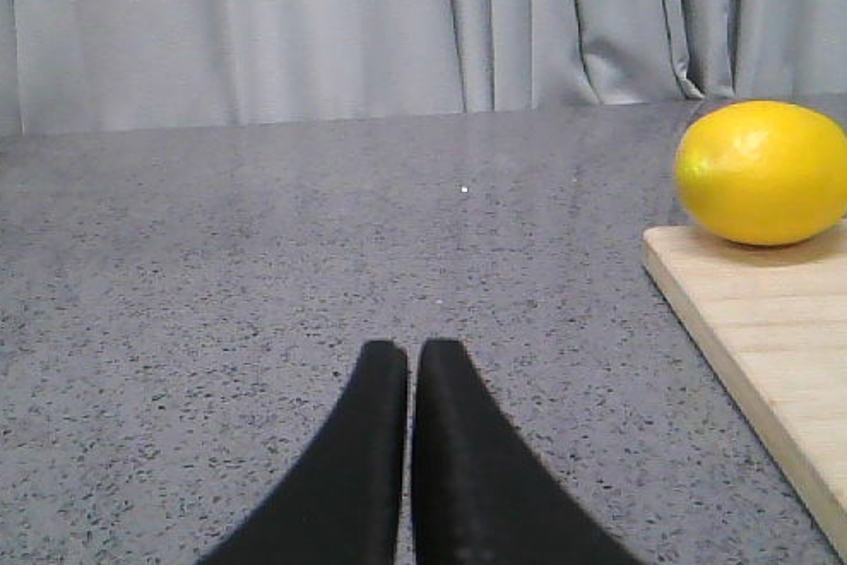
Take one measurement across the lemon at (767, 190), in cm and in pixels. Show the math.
Real size: about 6.3 cm
Edges: (767, 101), (767, 245)
Size in the image = 245 - 101 = 144 px
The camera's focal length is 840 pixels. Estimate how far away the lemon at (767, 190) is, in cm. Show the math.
Distance from the camera = focal length * real size / size in the image = 840 * 6.3 / 144 = 36.8 cm
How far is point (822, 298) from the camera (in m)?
0.335
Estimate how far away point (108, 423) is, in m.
0.311
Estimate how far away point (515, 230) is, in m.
0.470
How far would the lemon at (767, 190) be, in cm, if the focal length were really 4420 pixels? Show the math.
Distance from the camera = focal length * real size / size in the image = 4420 * 6.3 / 144 = 193.4 cm
